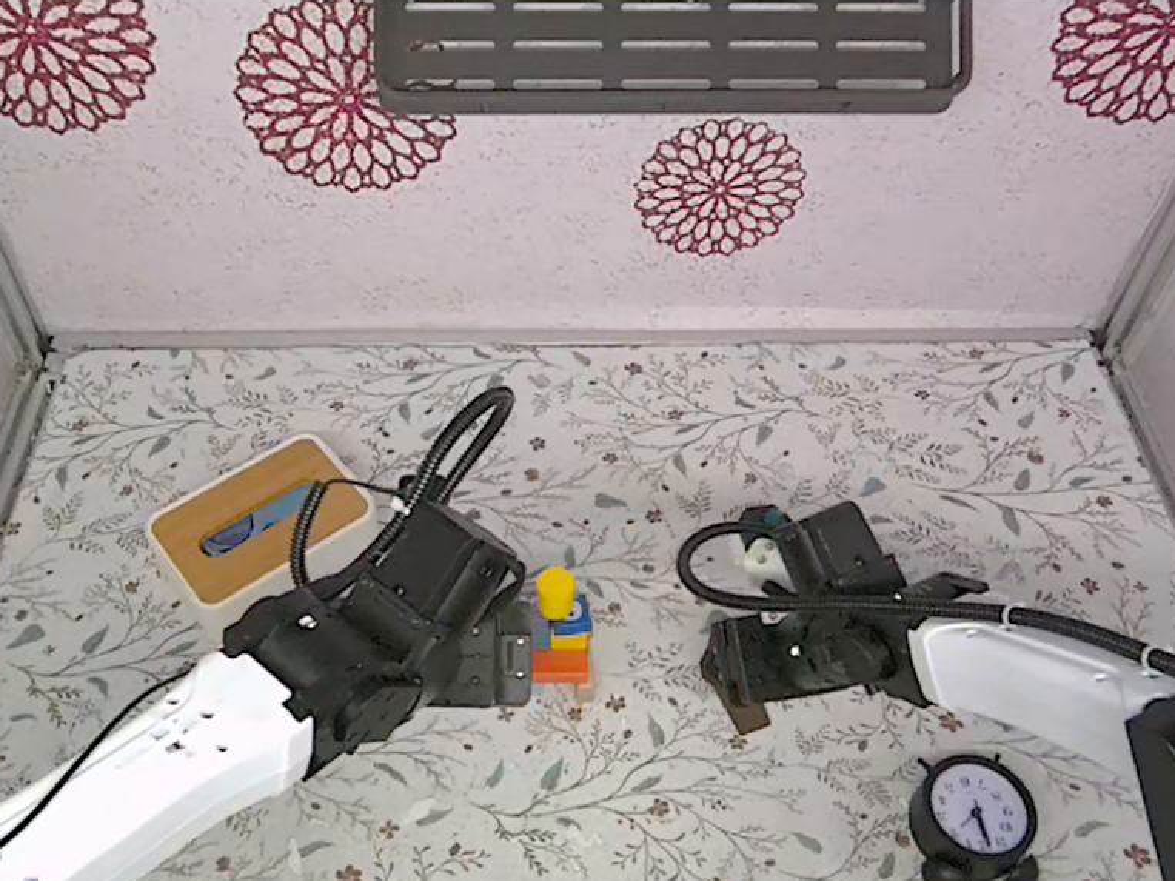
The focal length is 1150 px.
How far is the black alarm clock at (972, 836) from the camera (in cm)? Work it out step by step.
Endpoints: (912, 840), (1032, 833)
Physical size ≈ 9.2 cm
Apparent size = √((1032 - 912)² + (840 - 833)²) = 120 px
Depth = focal length × physical size / apparent size = 1150 × 9.2 / 120 = 88.2 cm
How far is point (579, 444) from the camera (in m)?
1.153
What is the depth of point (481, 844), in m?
0.888
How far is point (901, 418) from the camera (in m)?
1.179
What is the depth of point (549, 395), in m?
1.198
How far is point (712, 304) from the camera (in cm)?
126.4
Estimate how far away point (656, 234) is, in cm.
120.2
